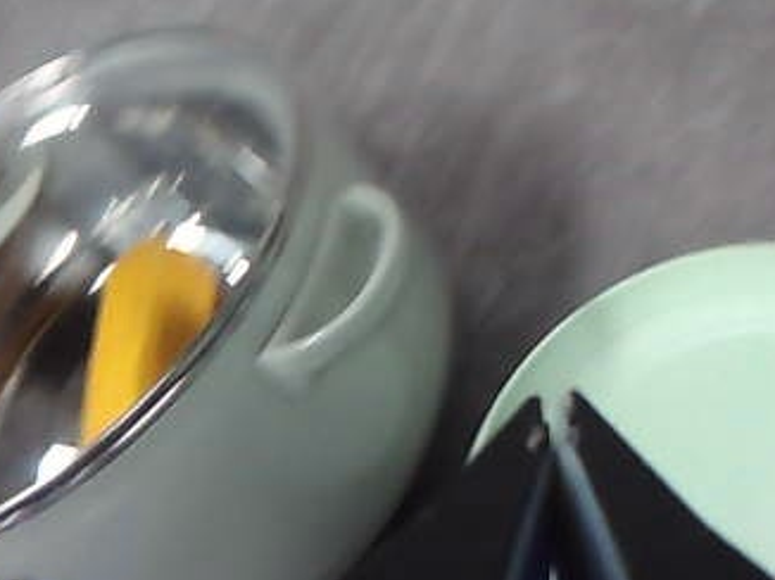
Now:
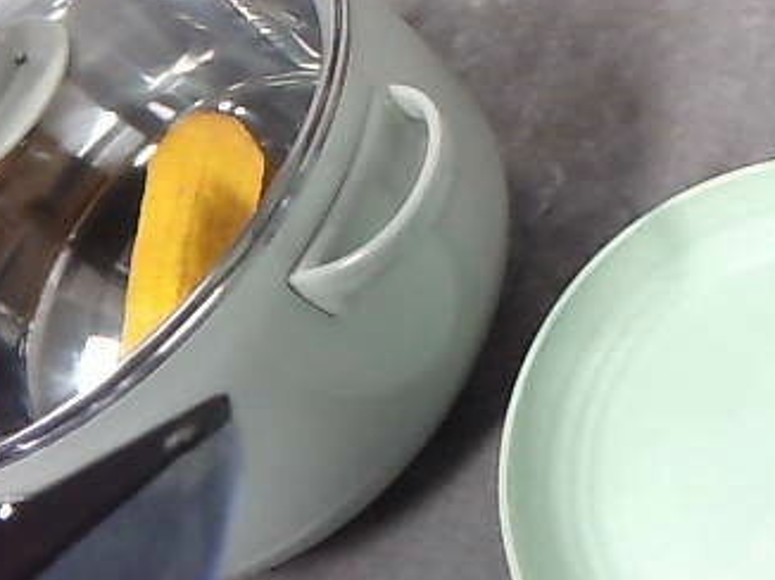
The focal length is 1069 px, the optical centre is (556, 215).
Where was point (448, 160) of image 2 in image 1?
[402, 253]
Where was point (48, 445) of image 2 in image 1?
[24, 521]
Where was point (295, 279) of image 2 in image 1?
[262, 359]
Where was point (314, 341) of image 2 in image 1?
[280, 419]
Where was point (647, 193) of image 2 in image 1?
[581, 290]
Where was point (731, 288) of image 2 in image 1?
[659, 372]
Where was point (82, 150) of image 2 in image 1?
[34, 279]
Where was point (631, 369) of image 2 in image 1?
hidden
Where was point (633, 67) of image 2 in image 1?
[558, 191]
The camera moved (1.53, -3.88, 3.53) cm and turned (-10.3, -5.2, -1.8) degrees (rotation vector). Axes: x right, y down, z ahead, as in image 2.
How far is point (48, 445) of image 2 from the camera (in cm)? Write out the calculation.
In image 1: (24, 521)
Lens distortion: small
Without the rotation = (24, 521) rotated by (10.3, 5.2, 1.8) degrees = (149, 299)
Shift in y = 299 - 445 = -146 px
Pixels from centre = 299 - 215 = 84 px
Depth = (focal length · move down - pixels from centre · move ahead) / shift = (1069 · (-3.88) - 84 · 3.53) / (-146) = (-4147.72 - 296.52) / (-146) = -4444.24 / (-146) = 30.4 cm
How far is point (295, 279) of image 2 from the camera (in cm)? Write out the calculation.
In image 1: (262, 359)
Lens distortion: small
Without the rotation = (262, 359) rotated by (10.3, 5.2, 1.8) degrees = (365, 157)
Shift in y = 157 - 279 = -122 px
Pixels from centre = 157 - 215 = -58 px
Depth = (focal length · move down - pixels from centre · move ahead) / shift = (1069 · (-3.88) - (-58) · 3.53) / (-122) = (-4147.72 - (-204.74)) / (-122) = -3942.98 / (-122) = 32.3 cm
